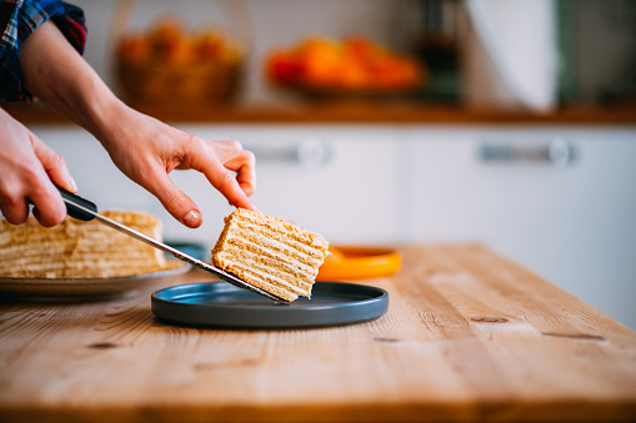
From one end to the other, the gray ceramic plate @ 264,310 is roughly 0.208 meters.
The segment joining the wicker basket @ 178,81 and the knife @ 91,213 has a length of 1.345 meters.
Measured from the camera, the farther of the wicker basket @ 178,81 and the knife is the wicker basket.
